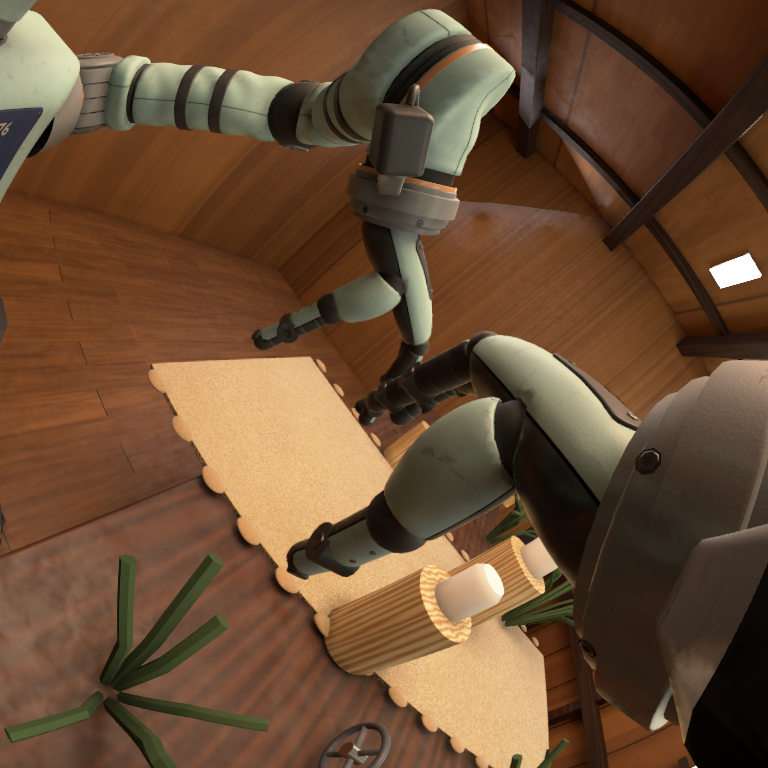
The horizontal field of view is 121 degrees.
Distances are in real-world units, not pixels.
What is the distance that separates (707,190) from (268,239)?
4.04 m

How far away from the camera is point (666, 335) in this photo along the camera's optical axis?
3.08 m

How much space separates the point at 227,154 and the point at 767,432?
10.264 ft

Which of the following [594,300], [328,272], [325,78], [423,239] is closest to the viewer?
[325,78]

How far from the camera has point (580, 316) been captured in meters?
3.36

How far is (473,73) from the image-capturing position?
0.393ft

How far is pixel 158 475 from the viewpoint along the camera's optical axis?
1298 mm

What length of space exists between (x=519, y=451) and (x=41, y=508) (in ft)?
4.59

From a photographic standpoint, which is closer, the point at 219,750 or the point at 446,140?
the point at 446,140

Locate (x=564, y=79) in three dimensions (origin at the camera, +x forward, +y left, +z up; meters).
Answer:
(1.912, -1.427, 2.407)

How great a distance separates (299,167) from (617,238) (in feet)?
10.29

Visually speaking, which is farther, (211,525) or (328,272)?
(328,272)

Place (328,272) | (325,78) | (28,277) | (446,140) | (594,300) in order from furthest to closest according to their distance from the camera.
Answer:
(328,272) > (594,300) > (325,78) > (28,277) > (446,140)

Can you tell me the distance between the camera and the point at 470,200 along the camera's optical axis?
356.6 centimetres

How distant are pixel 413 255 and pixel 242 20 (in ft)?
8.31

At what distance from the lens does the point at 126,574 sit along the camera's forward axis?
197 mm

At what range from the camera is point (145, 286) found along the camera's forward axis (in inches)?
76.16

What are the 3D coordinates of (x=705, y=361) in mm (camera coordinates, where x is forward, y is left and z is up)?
(2885, -3513, 246)

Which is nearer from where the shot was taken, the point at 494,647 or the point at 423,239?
the point at 494,647

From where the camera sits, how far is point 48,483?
0.84 m

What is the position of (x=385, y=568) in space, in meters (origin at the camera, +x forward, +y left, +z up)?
(0.835, -0.004, -0.463)

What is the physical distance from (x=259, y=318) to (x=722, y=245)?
12.568 ft

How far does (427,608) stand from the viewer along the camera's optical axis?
0.47 metres
